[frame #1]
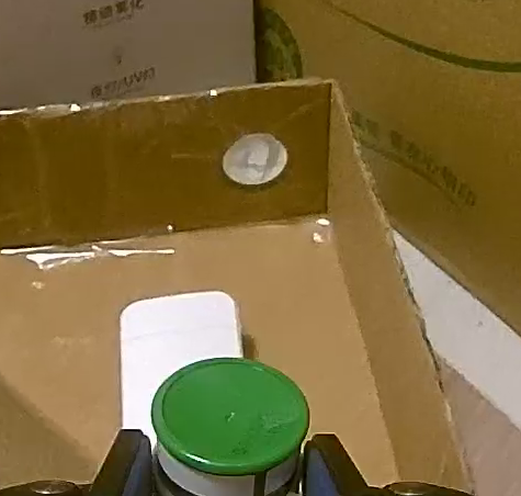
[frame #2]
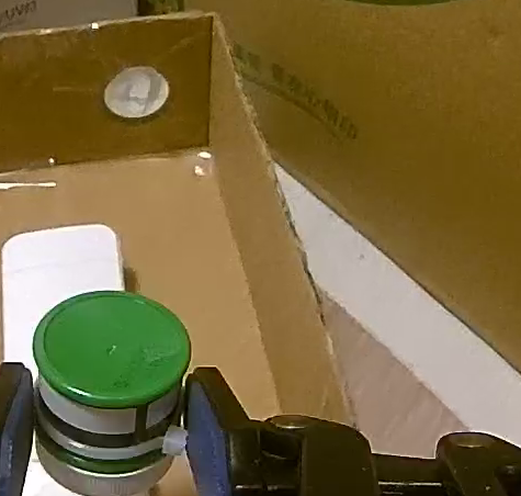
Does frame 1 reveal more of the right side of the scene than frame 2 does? no
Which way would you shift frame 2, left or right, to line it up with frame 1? right
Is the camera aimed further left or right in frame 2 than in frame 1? right
